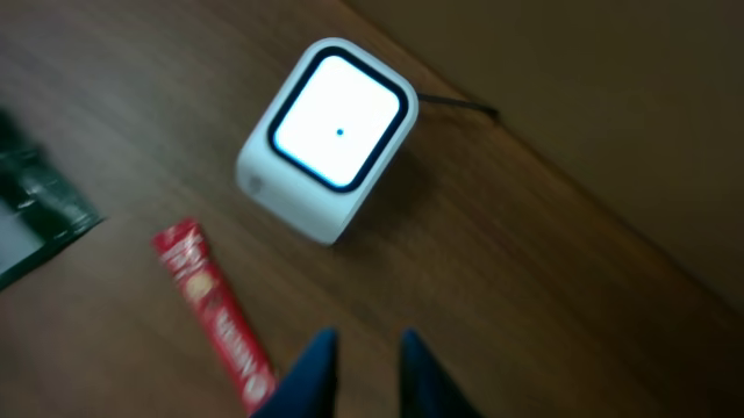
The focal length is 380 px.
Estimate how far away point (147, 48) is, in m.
0.308
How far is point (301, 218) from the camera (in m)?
0.267
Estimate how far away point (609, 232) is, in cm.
36.7
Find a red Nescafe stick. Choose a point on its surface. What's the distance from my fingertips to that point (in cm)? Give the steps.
Where the fingertips would meet: at (367, 346), depth ≈ 9.5 cm
Red Nescafe stick: at (179, 243), depth ≈ 27.9 cm
Ahead = object depth − fingertip depth = 27.9 − 9.5 = 18.4 cm
Right of the fingertips ≈ -14.0 cm
Down from the fingertips ≈ -0.9 cm
Straight-line distance = √(ahead² + right² + down²) = √(18.4² + (-14.0)² + (-0.9)²) = 23.1 cm
